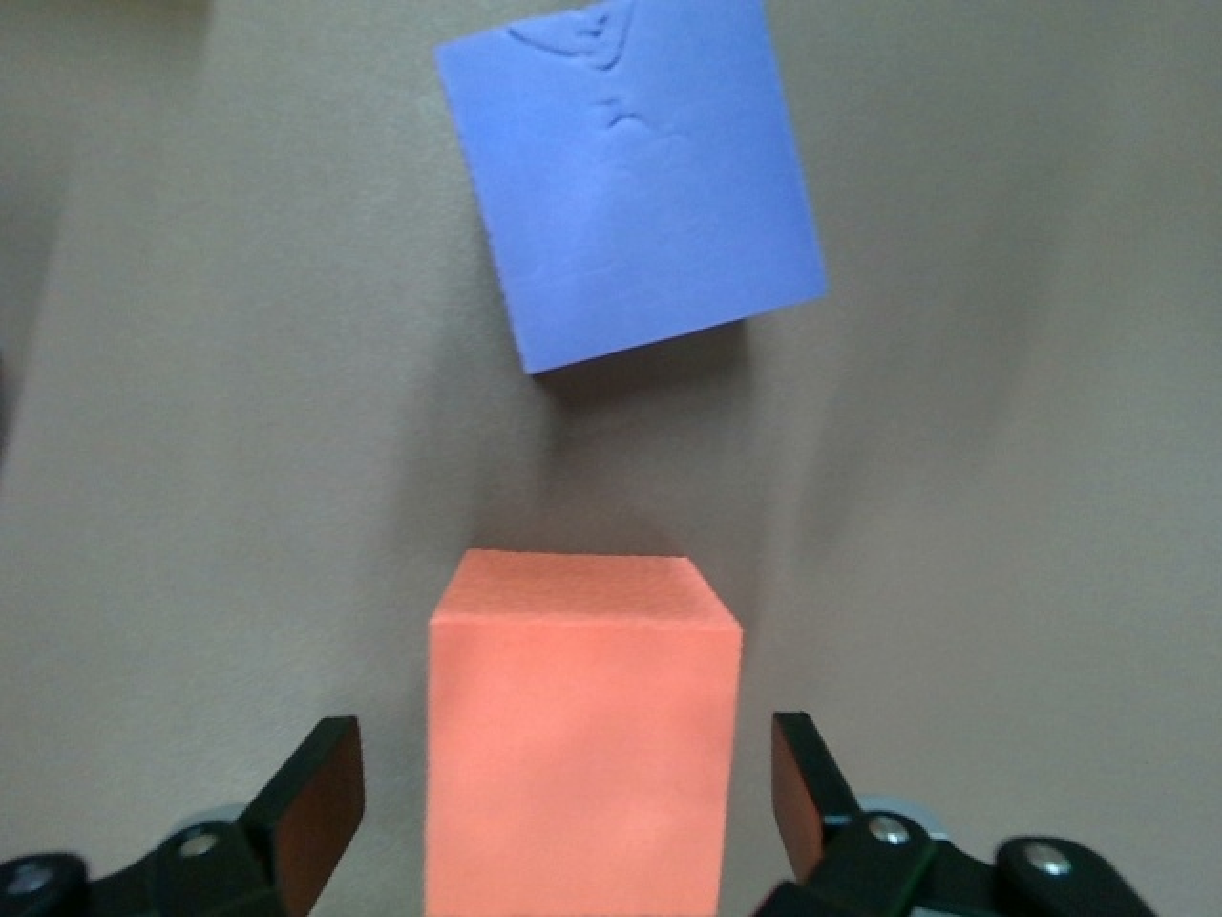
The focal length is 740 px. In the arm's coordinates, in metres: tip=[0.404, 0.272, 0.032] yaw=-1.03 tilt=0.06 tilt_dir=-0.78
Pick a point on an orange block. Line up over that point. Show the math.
Orange block: at (579, 736)
Spot straight below the gripper: (566, 730)
Gap right in the image: about 0.002 m
Gap up in the image: about 0.008 m
Image right, in the arm's axes = (cos(yaw), sin(yaw)) = (cos(-1.03), sin(-1.03)) = (0.515, -0.857)
Image up, in the arm's axes = (-sin(yaw), cos(yaw)) = (0.857, 0.515)
Move = gap right * image right + gap up * image up = 0.002 * (0.515, -0.857) + 0.008 * (0.857, 0.515) = (0.008, 0.002) m
Goal = tip + move = (0.404, 0.272) + (0.008, 0.002) = (0.412, 0.274) m
Length of the move = sqrt(0.008^2 + 0.002^2) = 0.008 m
Lined up to begin with (within 0.02 m)? 0.008 < 0.02, so yes
